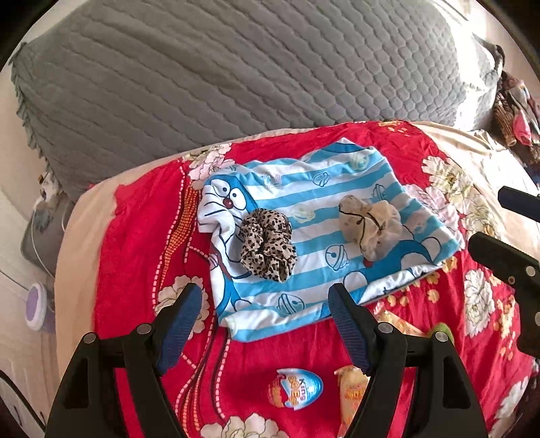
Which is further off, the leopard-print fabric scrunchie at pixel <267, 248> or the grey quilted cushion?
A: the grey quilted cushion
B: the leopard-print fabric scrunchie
A
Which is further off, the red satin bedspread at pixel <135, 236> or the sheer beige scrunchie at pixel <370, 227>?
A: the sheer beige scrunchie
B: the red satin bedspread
B
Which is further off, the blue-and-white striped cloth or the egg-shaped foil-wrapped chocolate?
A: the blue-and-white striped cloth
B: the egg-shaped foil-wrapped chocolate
A
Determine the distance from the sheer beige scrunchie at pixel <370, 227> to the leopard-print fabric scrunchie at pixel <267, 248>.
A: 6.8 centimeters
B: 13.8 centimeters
B
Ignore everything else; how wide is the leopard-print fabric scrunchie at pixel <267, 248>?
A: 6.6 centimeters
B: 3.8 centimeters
A
